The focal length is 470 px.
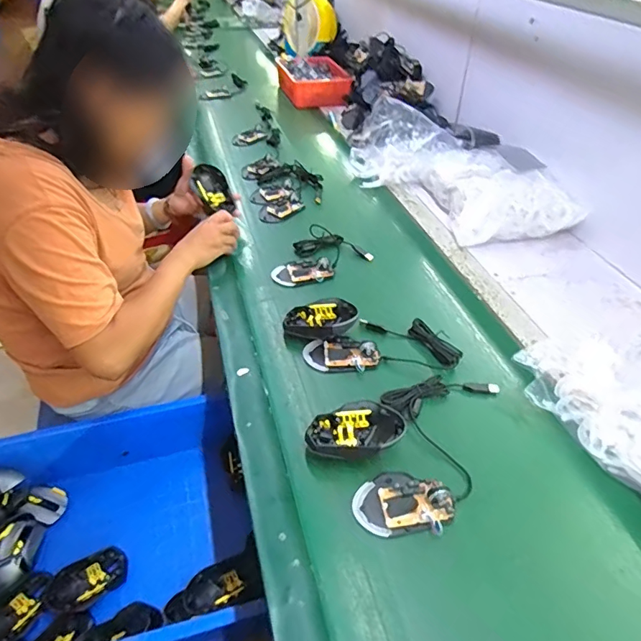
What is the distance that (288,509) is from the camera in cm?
52.8

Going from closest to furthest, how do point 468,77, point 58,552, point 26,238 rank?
point 26,238 → point 58,552 → point 468,77

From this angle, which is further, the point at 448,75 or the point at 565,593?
the point at 448,75

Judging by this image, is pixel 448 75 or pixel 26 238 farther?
pixel 448 75

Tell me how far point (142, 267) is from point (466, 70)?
3.105 feet

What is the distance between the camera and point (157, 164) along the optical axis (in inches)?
31.96

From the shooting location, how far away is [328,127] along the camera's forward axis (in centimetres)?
138.2

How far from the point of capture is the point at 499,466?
0.575 metres

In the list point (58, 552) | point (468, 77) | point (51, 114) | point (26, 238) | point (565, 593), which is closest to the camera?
point (565, 593)

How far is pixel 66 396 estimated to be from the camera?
839 mm

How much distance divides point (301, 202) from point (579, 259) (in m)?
0.567

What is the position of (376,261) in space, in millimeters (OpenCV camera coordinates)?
(105, -110, 878)

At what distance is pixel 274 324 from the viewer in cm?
75.1

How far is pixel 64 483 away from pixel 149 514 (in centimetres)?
19.9

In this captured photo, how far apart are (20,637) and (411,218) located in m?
0.995

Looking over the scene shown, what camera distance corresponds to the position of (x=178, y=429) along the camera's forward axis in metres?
0.910

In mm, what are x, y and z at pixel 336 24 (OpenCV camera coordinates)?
(60, -1096, 1725)

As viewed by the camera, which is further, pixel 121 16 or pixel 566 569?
pixel 121 16

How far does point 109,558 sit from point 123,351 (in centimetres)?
37.0

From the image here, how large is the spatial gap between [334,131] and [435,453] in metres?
1.063

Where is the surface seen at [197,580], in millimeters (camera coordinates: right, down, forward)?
(-186, 395, 710)

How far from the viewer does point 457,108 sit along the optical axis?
127.0 centimetres

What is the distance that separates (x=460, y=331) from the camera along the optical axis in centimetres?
73.0
